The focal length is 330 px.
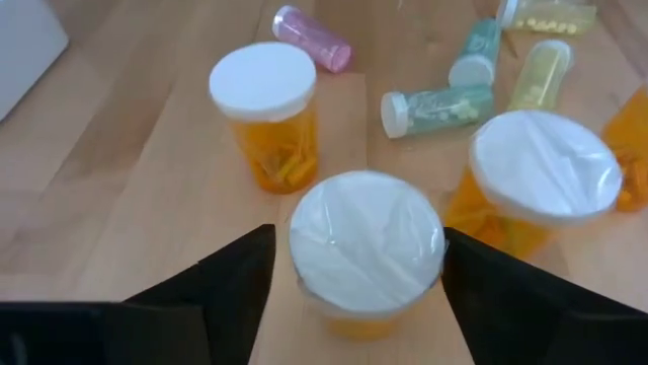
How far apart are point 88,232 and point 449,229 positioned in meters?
0.186

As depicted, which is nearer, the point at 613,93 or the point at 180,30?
the point at 613,93

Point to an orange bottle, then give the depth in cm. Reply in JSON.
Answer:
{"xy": [367, 251], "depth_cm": 9.4}

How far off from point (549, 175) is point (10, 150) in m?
0.304

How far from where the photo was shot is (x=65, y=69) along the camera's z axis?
264 mm

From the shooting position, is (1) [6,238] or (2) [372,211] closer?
(2) [372,211]

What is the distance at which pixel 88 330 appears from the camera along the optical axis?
0.115 feet

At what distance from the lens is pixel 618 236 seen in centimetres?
16.4

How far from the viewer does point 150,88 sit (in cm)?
24.6

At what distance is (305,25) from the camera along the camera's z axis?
0.781 feet

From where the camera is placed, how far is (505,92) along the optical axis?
225 mm

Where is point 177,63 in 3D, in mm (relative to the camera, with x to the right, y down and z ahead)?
(-120, -98, 263)

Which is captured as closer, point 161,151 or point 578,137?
point 578,137

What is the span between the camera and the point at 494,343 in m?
0.075

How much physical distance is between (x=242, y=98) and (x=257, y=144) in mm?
22

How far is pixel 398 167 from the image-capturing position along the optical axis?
0.194 meters

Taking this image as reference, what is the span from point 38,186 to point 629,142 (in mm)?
317

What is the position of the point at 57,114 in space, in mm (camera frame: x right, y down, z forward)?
(-195, -51, 234)
